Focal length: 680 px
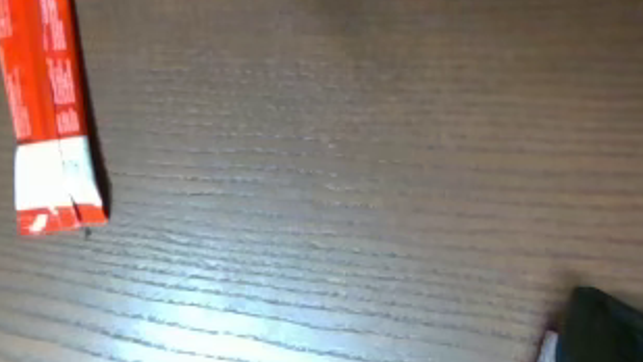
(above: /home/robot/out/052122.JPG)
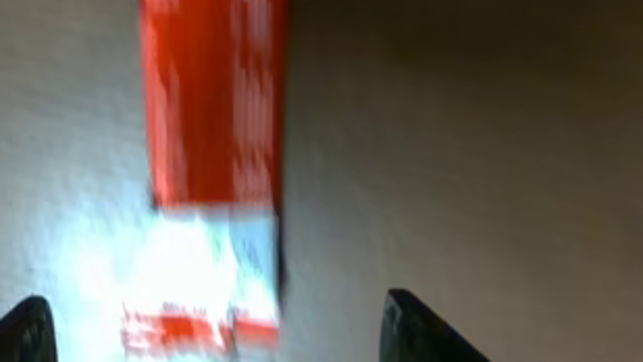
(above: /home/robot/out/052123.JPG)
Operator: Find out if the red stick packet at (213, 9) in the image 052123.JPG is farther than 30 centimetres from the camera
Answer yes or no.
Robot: no
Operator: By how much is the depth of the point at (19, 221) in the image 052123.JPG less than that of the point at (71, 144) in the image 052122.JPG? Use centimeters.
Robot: 9.0 centimetres
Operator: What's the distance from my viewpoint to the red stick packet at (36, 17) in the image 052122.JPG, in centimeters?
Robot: 23.4 centimetres
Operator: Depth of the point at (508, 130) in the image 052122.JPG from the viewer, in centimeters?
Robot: 23.1 centimetres
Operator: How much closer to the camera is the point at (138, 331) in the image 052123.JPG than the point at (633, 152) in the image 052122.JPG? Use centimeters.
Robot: 8.0 centimetres
